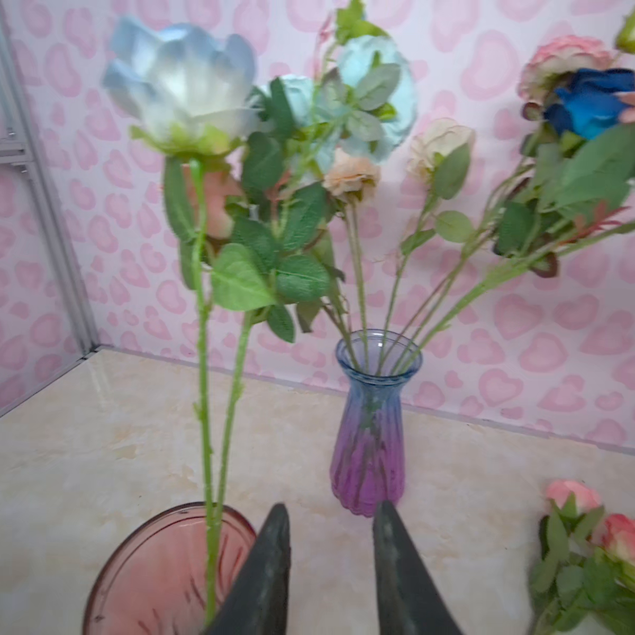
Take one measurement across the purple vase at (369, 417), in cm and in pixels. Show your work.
True size ≈ 23.1 cm
Opposite edges: (356, 514), (382, 330)
Size in the image = √((382 - 356)² + (514 - 330)²) = 186 px
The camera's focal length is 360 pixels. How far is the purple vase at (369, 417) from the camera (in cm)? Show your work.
Depth = focal length × true size / size in the image = 360 × 23.1 / 186 = 44.7 cm
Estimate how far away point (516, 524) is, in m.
0.472
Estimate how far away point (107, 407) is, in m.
0.648
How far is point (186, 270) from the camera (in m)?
0.232
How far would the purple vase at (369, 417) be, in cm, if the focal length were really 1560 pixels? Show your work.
Depth = focal length × true size / size in the image = 1560 × 23.1 / 186 = 193.7 cm
